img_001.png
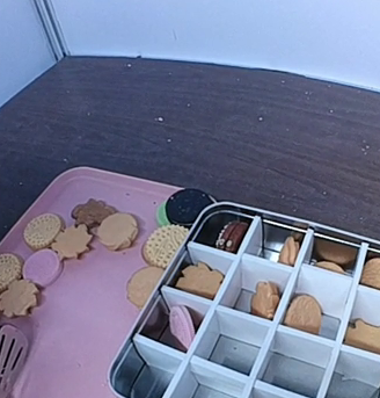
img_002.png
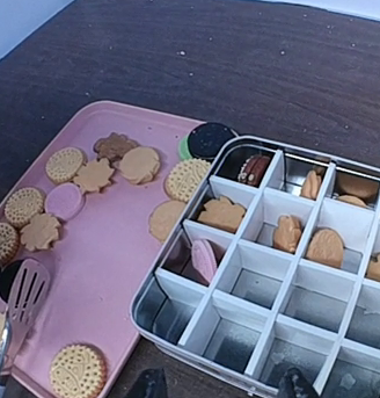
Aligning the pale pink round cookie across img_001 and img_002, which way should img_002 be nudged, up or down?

down

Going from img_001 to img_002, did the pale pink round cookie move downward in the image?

no

